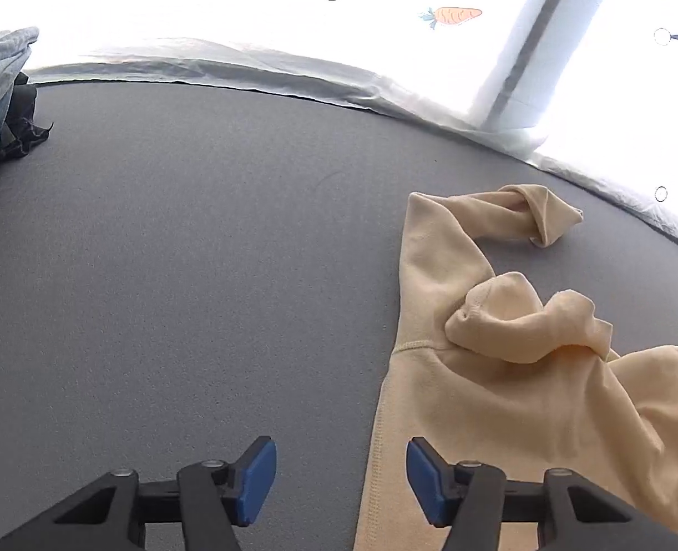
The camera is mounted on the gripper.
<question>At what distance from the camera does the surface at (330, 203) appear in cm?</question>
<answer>29.7 cm.</answer>
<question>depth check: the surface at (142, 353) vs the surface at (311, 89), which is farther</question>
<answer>The surface at (311, 89).</answer>
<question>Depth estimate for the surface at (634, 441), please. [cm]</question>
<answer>20.6 cm.</answer>
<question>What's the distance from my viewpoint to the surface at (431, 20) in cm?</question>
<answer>44.2 cm.</answer>
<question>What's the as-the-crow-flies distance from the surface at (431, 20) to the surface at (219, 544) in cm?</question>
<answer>55.1 cm.</answer>
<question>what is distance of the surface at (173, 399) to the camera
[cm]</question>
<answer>18.1 cm.</answer>
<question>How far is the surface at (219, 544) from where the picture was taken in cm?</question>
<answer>6.0 cm.</answer>
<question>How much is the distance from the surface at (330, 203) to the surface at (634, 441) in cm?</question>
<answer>26.9 cm.</answer>
